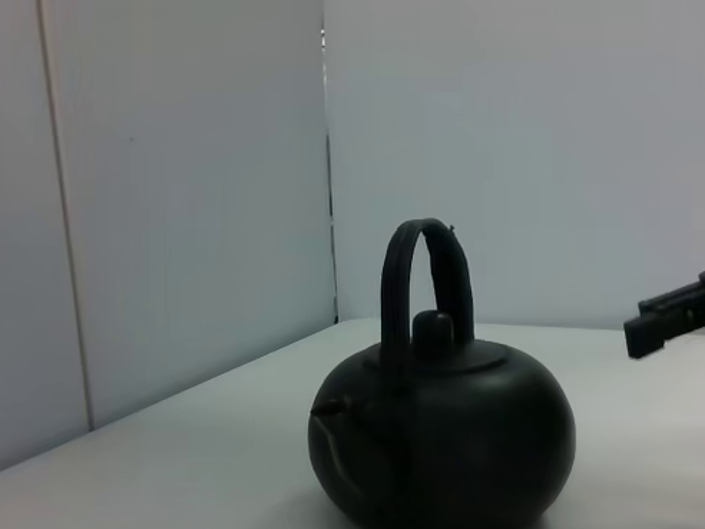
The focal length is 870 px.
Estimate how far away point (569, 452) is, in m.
0.427
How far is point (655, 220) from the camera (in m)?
0.793
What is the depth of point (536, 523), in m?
0.445
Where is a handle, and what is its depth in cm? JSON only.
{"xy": [397, 291], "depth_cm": 40.1}
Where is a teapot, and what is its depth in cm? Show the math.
Position in the image: (450, 439)
Edges: (357, 353), (574, 456)
Apparent span = sqrt((574 - 357)**2 + (456 - 353)**2) = 240 px
Physical span ~ 11.7 cm
Distance from the camera = focal length * physical span / apparent span = 870 * 11.7 / 240 = 42.4 cm
